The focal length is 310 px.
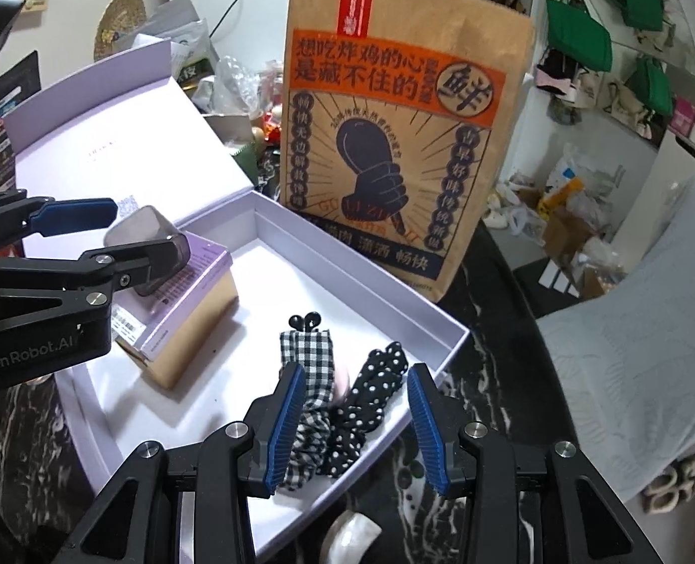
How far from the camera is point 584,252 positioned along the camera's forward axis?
113.6 cm

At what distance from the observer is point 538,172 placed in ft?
5.495

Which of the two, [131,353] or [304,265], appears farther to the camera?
[304,265]

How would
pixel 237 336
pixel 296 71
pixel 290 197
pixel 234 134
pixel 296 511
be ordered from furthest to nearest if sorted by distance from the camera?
pixel 234 134 → pixel 290 197 → pixel 237 336 → pixel 296 71 → pixel 296 511

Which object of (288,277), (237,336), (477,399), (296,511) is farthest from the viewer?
(288,277)

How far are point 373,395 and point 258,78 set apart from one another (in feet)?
1.385

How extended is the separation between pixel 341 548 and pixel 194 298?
165 millimetres

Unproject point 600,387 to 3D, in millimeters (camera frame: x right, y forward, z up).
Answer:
(513, 443, -213)

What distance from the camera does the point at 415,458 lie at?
0.558 feet

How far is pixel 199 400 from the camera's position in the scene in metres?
0.185

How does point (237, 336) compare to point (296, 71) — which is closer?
point (296, 71)

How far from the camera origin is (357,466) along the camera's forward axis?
0.387 feet

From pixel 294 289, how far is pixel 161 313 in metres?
0.119

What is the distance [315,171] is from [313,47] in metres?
0.095

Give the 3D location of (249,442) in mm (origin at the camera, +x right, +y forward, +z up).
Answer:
(-28, 76, -45)

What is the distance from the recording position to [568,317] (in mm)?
564

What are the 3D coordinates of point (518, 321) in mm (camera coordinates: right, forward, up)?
(157, 251, -36)

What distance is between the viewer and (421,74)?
0.147 metres

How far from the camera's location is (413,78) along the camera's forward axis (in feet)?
0.495

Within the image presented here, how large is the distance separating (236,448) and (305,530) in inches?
4.63

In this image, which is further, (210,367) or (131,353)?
(210,367)

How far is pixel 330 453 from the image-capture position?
5.86 inches

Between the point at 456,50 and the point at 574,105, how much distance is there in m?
1.902
